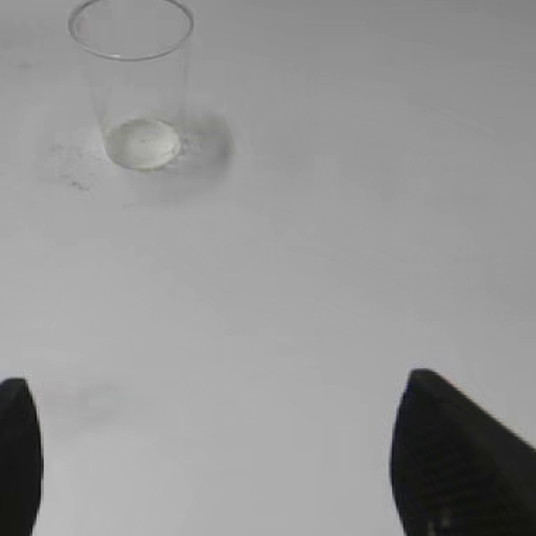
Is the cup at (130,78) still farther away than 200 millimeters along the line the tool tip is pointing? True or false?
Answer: True
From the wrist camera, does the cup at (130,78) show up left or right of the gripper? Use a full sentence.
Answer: The cup at (130,78) is positioned to the gripper's left.
